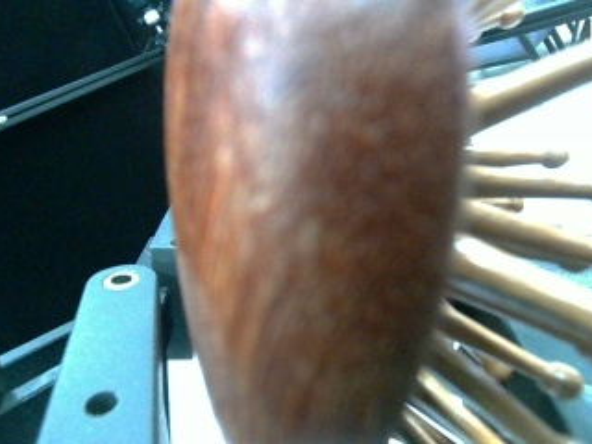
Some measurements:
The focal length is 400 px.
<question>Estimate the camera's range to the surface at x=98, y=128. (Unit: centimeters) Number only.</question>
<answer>112.9</answer>
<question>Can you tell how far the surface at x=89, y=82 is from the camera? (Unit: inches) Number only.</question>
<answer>41.6</answer>
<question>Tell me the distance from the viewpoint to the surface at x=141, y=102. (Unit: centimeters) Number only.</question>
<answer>120.9</answer>
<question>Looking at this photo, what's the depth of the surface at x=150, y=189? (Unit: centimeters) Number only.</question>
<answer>127.4</answer>
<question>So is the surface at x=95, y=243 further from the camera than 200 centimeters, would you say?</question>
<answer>nope</answer>
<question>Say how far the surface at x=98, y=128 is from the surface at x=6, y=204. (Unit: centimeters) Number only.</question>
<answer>32.2</answer>
